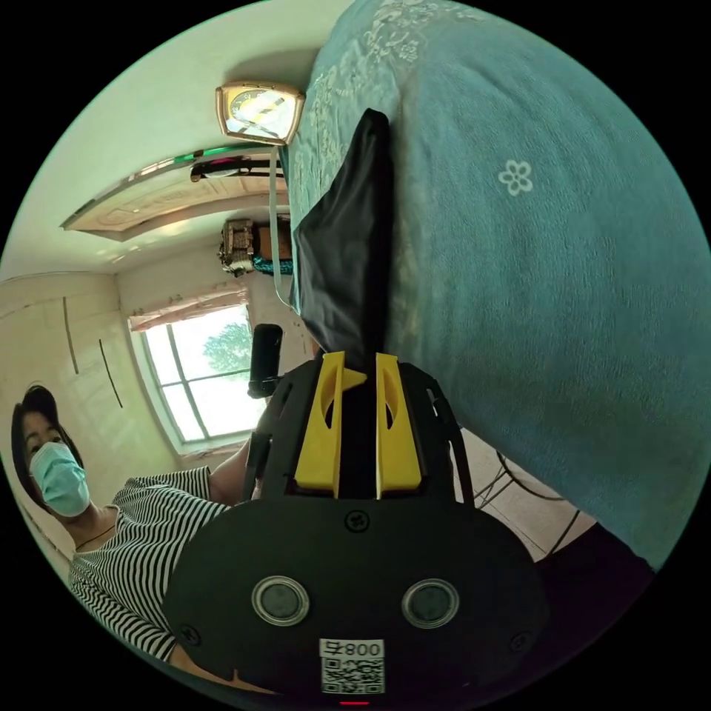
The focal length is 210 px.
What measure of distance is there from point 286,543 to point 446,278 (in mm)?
177

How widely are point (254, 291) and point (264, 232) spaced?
1114mm

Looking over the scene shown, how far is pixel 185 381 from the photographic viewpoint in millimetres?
3261

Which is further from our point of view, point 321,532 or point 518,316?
point 518,316

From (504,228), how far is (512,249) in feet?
0.046

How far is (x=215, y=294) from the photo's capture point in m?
2.795

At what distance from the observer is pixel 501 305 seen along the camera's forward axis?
0.106 m

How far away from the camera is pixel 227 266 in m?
2.196

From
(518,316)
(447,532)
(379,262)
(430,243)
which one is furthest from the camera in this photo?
(379,262)

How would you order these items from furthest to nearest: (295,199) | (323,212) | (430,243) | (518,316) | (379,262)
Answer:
(295,199)
(323,212)
(379,262)
(430,243)
(518,316)

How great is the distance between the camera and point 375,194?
0.191 metres

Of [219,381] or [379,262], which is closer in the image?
[379,262]

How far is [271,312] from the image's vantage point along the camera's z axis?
333.3 centimetres

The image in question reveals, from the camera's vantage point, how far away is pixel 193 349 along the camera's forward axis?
3129 mm

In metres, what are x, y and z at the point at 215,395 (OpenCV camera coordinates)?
(-2.837, 0.684, 3.621)

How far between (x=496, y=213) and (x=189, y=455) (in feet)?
18.062

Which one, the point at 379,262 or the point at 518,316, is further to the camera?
the point at 379,262

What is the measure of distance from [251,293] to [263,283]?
10.31 inches

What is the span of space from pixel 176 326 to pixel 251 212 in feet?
8.085

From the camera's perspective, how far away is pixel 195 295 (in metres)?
2.671

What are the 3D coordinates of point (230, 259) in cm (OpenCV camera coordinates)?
(-153.8, -127.1, 211.1)

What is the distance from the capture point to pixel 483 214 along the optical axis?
9.5cm

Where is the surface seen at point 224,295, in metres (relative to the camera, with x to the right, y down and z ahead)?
(-2.112, -1.089, 2.875)
